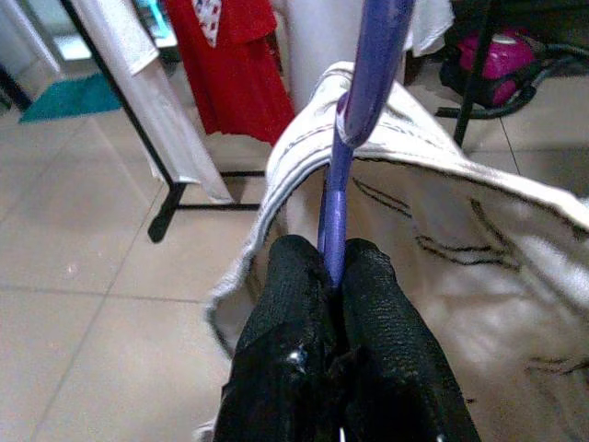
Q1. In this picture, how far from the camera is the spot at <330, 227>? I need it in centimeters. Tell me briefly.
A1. The spot at <330, 227> is at a depth of 8.6 centimeters.

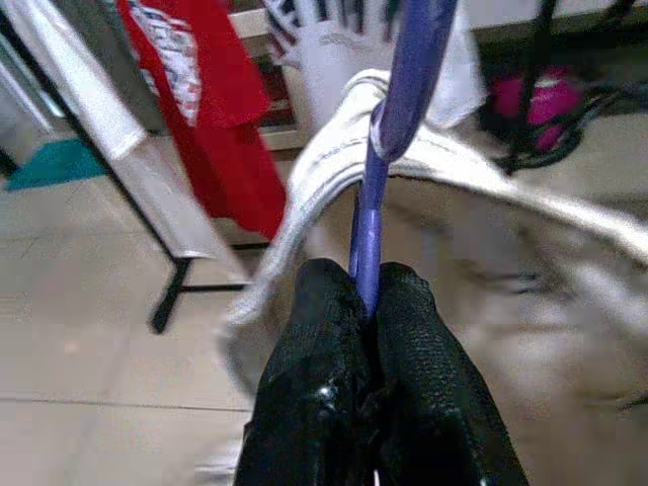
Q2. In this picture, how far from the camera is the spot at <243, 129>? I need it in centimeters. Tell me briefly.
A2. The spot at <243, 129> is at a depth of 63.6 centimeters.

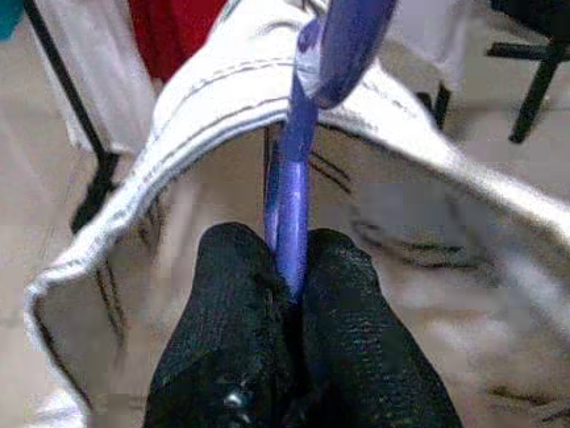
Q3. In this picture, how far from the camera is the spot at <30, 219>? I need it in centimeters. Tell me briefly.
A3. The spot at <30, 219> is at a depth of 95.5 centimeters.

